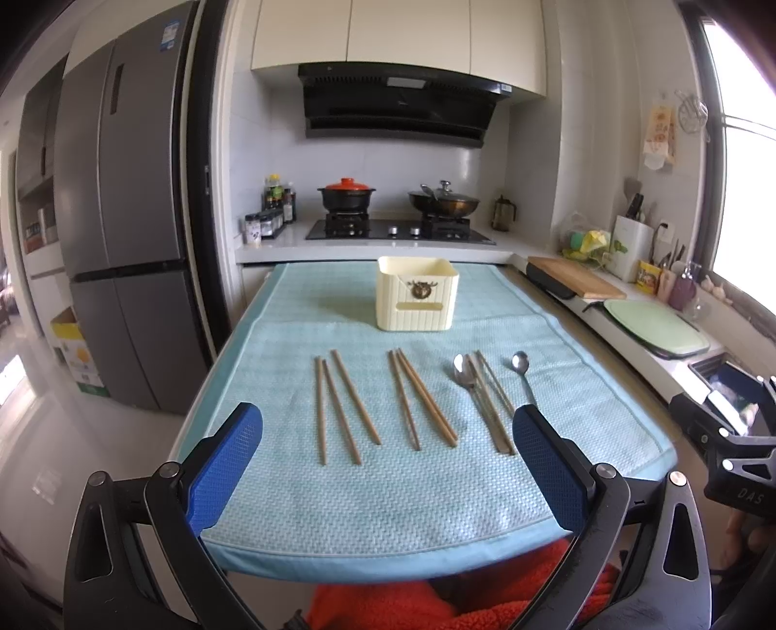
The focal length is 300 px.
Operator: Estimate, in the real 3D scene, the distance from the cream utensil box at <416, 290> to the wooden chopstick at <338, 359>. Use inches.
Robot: ~7.9 inches
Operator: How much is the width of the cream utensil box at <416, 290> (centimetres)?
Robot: 16.1 centimetres, roughly.
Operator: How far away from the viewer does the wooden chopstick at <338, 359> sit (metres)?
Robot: It's about 0.525 metres away.
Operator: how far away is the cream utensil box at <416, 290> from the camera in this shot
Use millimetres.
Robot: Looks like 581 millimetres.
